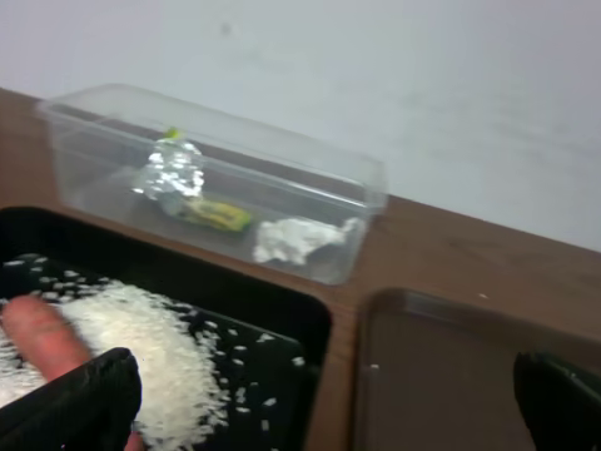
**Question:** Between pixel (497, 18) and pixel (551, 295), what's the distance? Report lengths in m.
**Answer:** 0.351 m or so.

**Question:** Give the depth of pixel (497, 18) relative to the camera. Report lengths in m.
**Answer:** 0.496 m or so.

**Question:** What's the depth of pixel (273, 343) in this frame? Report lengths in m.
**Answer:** Somewhere near 0.318 m.

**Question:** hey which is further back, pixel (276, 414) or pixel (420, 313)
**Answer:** My answer is pixel (420, 313).

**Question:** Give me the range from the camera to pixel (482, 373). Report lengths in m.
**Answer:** I'd say 0.336 m.

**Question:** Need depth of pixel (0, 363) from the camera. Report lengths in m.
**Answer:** Roughly 0.259 m from the viewpoint.

